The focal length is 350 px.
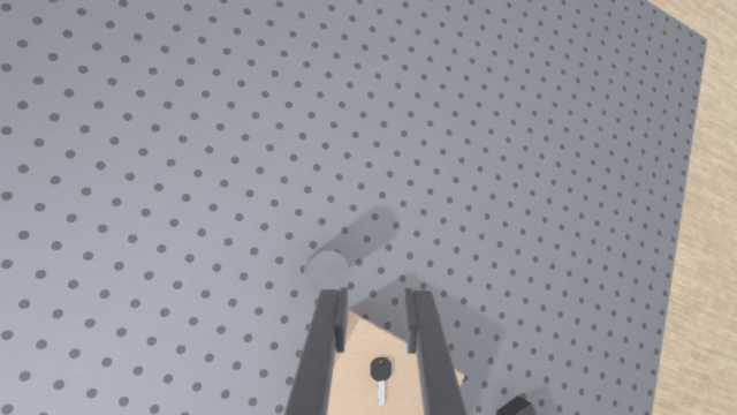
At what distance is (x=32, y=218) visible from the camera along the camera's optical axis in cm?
36.6

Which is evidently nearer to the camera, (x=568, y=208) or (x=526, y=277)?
(x=526, y=277)

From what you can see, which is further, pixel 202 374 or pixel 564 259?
pixel 564 259

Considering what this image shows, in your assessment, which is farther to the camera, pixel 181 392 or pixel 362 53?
pixel 362 53

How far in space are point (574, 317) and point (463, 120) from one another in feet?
1.093

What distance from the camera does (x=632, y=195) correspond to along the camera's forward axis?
582 mm

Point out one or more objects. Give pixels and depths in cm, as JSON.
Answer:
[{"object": "cylinder", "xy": [326, 269], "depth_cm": 37.1}, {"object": "key", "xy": [380, 375], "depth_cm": 36.8}]

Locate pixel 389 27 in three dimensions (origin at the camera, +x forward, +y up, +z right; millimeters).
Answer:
(505, 258, 31)

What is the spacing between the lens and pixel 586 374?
1.685 feet

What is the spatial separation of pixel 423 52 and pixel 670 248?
522 mm

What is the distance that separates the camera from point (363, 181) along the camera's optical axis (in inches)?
18.27

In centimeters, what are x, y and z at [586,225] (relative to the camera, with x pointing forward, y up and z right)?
(54.9, -2.8, 34.0)

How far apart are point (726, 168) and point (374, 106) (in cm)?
253.3

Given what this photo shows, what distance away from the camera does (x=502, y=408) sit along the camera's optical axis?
46.8cm

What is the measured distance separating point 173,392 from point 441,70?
528 millimetres

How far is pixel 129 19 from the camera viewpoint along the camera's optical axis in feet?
1.364

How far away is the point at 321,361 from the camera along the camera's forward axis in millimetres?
84

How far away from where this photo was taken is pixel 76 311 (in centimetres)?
36.5
